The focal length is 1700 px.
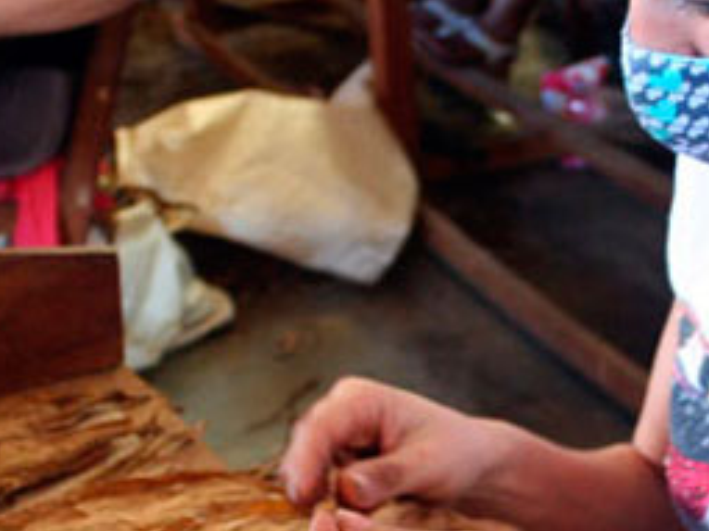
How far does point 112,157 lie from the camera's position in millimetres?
3807

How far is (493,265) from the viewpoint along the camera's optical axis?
4.02 meters

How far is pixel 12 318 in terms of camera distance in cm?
165

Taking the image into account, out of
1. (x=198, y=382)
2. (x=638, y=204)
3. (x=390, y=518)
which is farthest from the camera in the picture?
(x=638, y=204)

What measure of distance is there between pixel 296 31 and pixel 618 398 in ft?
9.22

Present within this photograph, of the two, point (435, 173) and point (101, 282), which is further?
point (435, 173)

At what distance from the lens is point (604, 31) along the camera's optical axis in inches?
210

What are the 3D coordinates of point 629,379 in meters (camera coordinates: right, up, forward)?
(0.57, -0.24, 3.49)

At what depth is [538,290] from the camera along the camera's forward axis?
13.5 ft

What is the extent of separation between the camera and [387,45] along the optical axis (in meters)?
4.37

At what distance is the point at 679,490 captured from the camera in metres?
1.52

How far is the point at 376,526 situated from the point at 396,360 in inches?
105

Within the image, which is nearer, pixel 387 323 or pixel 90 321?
pixel 90 321

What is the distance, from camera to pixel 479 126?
16.8ft

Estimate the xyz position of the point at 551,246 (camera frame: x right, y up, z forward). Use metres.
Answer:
(0.52, 0.05, 4.41)

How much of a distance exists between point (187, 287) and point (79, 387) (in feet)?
7.55

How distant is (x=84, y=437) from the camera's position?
1.59 metres

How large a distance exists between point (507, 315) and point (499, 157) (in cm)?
92

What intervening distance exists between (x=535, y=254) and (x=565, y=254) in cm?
8

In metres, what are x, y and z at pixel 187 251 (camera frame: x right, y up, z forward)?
(-0.43, 0.04, 4.43)

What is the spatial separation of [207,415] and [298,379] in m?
0.26

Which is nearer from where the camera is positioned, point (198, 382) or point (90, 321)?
point (90, 321)

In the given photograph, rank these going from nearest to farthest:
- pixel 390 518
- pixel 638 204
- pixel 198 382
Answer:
pixel 390 518, pixel 198 382, pixel 638 204
